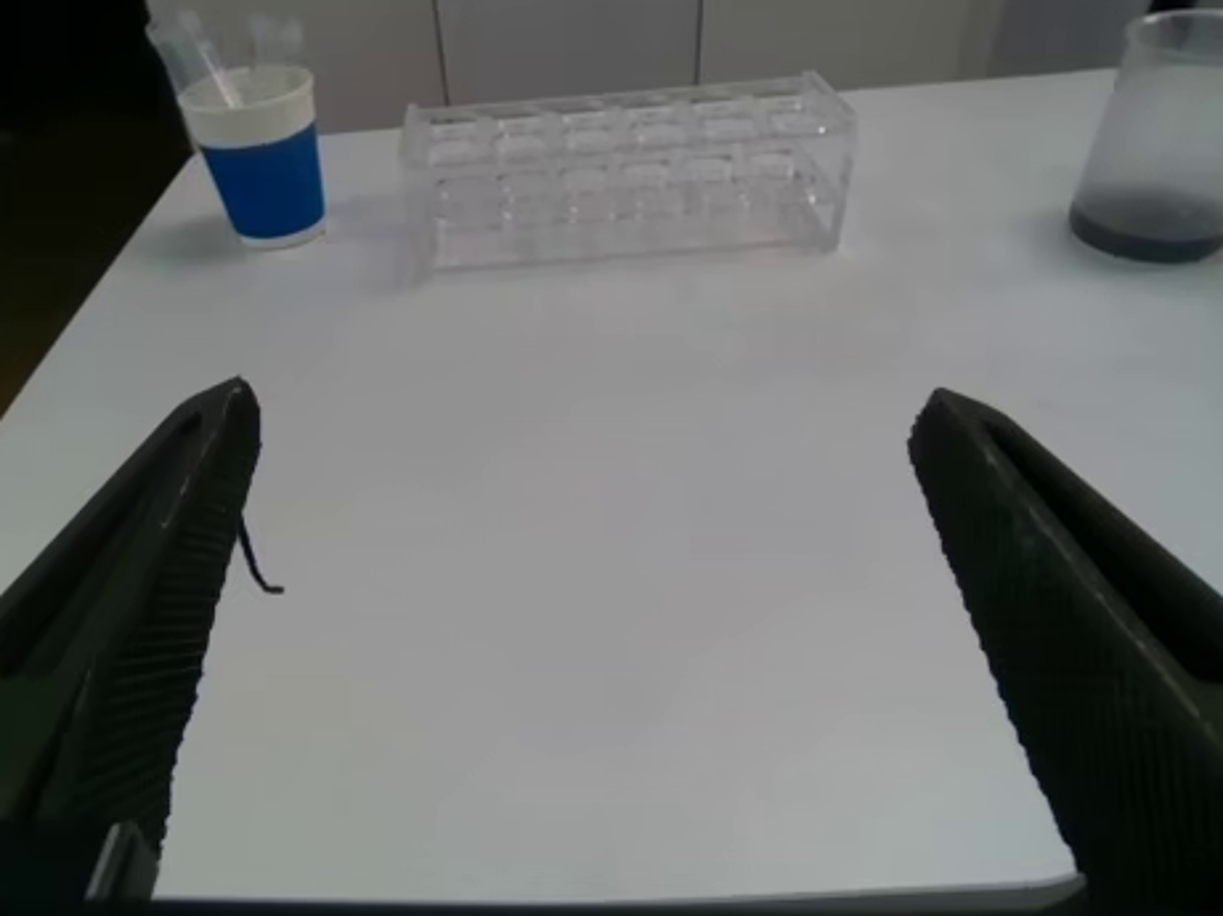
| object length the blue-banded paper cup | 108 mm |
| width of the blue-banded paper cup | 65 mm |
